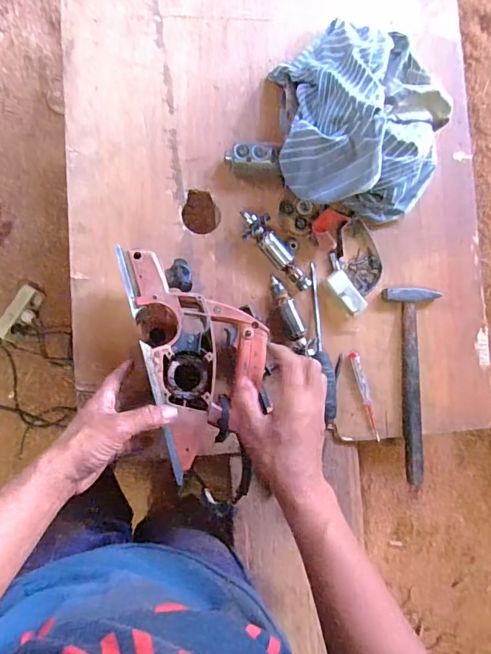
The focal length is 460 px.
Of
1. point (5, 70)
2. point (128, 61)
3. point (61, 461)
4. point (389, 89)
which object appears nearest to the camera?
point (61, 461)

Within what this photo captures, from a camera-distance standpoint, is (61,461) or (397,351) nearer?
(61,461)

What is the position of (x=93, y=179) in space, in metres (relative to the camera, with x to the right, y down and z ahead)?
(-0.219, -0.213, 0.664)

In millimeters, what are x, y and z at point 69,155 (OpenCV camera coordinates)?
(-251, -246, 659)

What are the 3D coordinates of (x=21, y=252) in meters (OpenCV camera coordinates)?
(-0.652, -0.215, 1.340)

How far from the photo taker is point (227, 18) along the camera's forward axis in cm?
71.5

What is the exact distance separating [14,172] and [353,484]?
1246 mm

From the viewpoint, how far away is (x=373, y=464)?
2.542 ft

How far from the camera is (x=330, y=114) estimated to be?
60.5 centimetres

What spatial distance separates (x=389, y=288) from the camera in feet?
2.32

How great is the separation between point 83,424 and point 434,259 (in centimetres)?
57.3

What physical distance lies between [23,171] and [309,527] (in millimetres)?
1296

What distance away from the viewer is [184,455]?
52.3 cm

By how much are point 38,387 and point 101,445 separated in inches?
38.42

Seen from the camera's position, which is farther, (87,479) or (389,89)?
(389,89)

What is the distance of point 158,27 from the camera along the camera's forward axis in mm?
686

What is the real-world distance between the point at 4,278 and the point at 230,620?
3.950 ft

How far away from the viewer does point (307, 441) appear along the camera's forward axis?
1.576ft

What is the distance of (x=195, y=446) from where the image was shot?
530 millimetres

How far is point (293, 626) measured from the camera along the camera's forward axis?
65.8 centimetres

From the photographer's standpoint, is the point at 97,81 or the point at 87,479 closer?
the point at 87,479

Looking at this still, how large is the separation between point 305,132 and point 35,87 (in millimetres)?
1090

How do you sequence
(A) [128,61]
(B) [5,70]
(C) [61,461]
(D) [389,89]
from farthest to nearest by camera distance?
(B) [5,70] → (A) [128,61] → (D) [389,89] → (C) [61,461]
